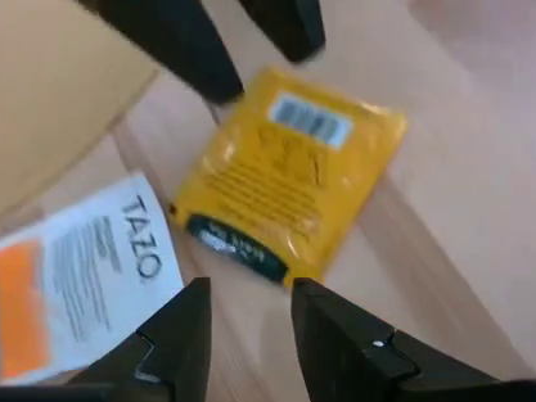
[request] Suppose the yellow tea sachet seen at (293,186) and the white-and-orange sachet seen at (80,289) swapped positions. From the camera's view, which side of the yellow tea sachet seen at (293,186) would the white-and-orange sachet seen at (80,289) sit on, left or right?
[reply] Right
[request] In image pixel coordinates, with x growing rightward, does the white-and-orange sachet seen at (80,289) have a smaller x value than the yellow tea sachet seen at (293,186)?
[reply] Yes
